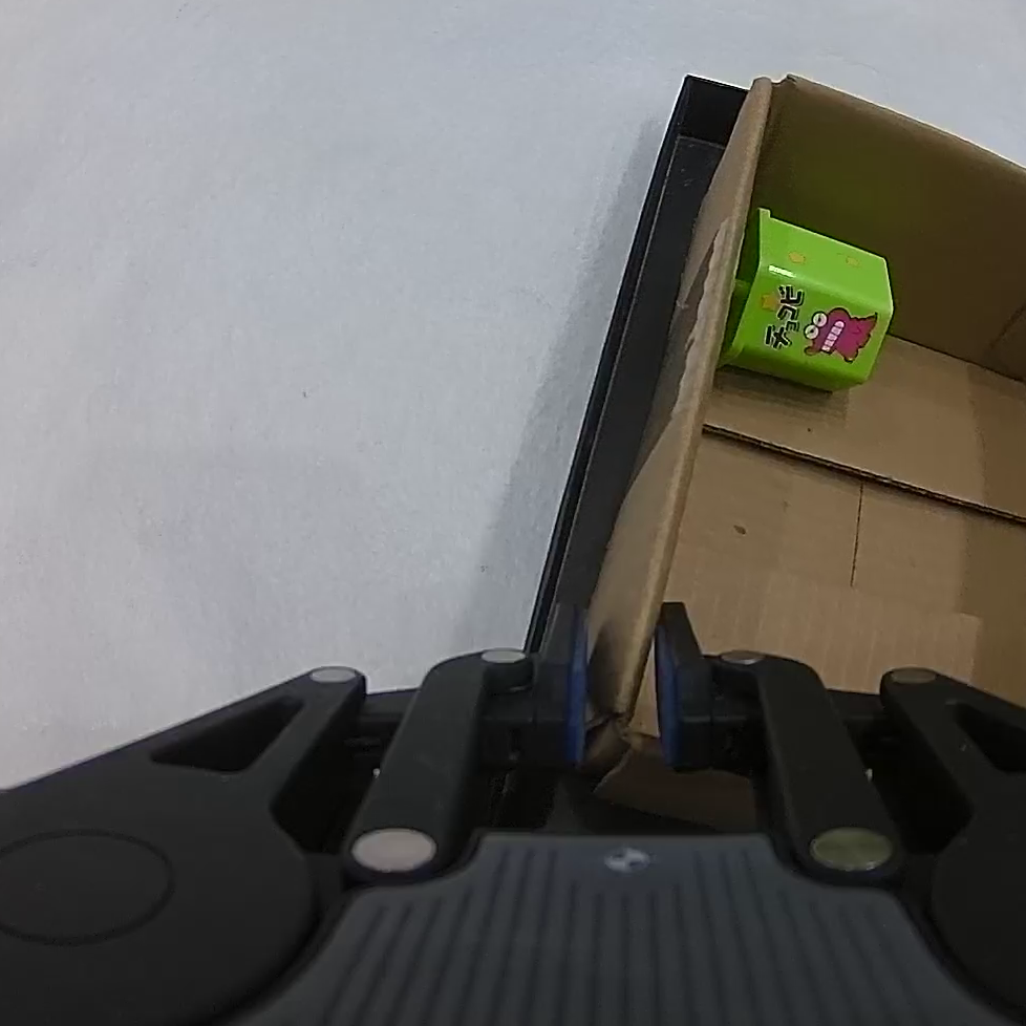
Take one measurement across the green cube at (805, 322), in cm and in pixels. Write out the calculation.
Physical span ≈ 4.7 cm
Endpoints: (791, 380), (827, 237)
Apparent span = √((827 − 791)² + (380 − 237)²) = 147 px
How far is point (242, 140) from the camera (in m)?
0.299
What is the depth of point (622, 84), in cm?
34.3
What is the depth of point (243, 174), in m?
0.290
